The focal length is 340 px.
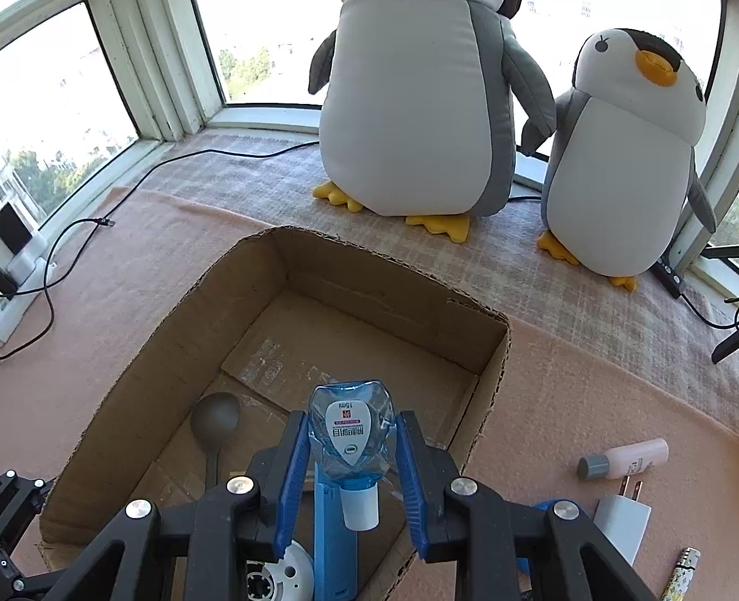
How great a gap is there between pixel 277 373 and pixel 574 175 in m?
0.259

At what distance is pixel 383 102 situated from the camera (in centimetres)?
22.5

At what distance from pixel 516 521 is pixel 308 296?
0.680 ft

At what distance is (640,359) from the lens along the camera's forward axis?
20.9 cm

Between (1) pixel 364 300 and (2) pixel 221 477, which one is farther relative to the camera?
(1) pixel 364 300

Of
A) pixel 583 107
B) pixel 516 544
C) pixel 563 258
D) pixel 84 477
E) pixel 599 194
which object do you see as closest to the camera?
pixel 516 544

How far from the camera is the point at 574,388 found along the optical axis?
0.200 meters

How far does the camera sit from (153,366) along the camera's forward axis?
0.168 meters

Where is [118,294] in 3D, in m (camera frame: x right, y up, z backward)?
(-0.247, 0.011, -0.274)

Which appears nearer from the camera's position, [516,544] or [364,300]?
[516,544]

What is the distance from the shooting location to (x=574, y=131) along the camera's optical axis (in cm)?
19.9

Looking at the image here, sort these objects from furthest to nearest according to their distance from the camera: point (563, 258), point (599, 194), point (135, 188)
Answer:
1. point (135, 188)
2. point (563, 258)
3. point (599, 194)

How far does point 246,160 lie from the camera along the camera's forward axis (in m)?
0.395

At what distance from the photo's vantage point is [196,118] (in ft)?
1.510

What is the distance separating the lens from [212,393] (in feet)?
0.662

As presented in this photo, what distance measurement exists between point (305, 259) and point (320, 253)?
0.019 meters

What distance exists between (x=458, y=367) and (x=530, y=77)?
0.708ft

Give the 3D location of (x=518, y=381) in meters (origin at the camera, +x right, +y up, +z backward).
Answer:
(0.098, -0.051, -0.206)

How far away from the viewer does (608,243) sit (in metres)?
0.224

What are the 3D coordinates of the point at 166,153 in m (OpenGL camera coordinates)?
(-0.321, 0.247, -0.450)

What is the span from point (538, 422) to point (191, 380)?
22.5 cm

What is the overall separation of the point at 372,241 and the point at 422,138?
0.321 feet

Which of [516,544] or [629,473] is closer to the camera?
[516,544]
